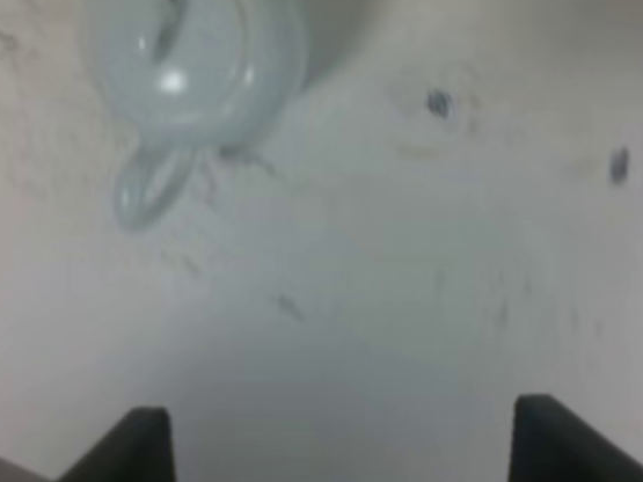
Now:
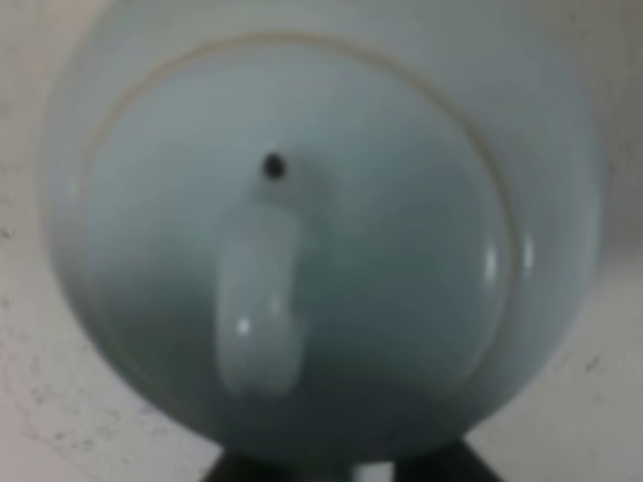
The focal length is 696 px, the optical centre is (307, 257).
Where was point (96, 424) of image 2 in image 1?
[53, 177]
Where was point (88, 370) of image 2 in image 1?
[58, 141]
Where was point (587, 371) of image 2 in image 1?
[326, 198]
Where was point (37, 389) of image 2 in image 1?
[24, 147]
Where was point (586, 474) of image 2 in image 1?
[316, 260]
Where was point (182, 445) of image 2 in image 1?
[100, 201]
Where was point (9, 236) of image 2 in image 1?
[36, 50]
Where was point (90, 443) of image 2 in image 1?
[46, 188]
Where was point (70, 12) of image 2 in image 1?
out of view
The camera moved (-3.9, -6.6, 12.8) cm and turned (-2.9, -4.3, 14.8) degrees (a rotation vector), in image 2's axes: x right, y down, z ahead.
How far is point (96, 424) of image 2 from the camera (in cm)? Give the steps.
Match in image 1: (53, 177)
Lens distortion: small
With the camera's turn undone = (53, 177) rotated by (2.9, 4.3, -14.8) degrees = (93, 204)
Disparity in y = 204 - 424 = -220 px
Pixels from centre = 204 - 257 = -53 px
Depth = (focal length × move down - pixels from centre × move ahead) / disparity = (696 × (-6.6) - (-53) × 12.8) / (-220) = (-4593.6 - (-678.4)) / (-220) = -3915.2 / (-220) = 17.8 cm
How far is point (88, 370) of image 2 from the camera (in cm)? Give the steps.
Match in image 1: (58, 141)
Lens distortion: small
With the camera's turn undone = (58, 141) rotated by (2.9, 4.3, -14.8) degrees = (88, 168)
Disparity in y = 168 - 370 = -202 px
Pixels from centre = 168 - 257 = -89 px
Depth = (focal length × move down - pixels from centre × move ahead) / disparity = (696 × (-6.6) - (-89) × 12.8) / (-202) = (-4593.6 - (-1139.2)) / (-202) = -3454.4 / (-202) = 17.1 cm
